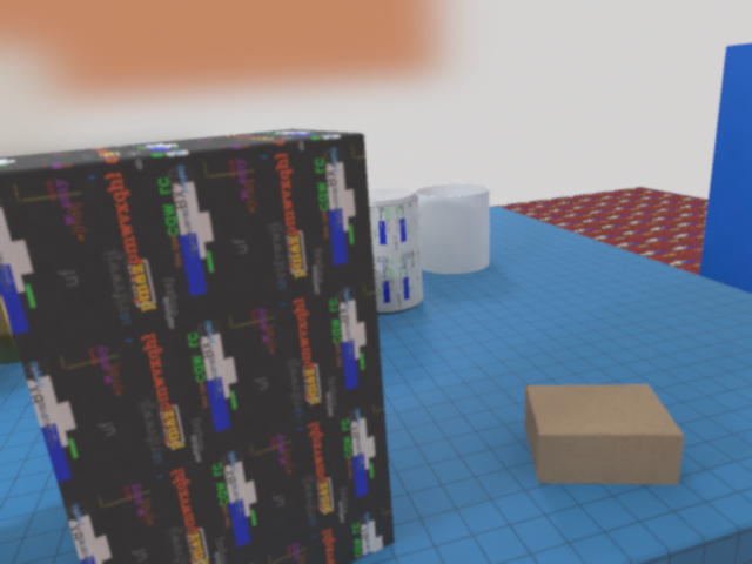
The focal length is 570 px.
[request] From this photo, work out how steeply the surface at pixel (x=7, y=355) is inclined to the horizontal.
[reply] roughly 87 deg
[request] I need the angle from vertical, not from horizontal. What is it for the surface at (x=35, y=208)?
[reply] roughly 0 deg
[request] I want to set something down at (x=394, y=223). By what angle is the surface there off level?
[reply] roughly 90 deg
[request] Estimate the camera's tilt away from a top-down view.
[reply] roughly 72 deg
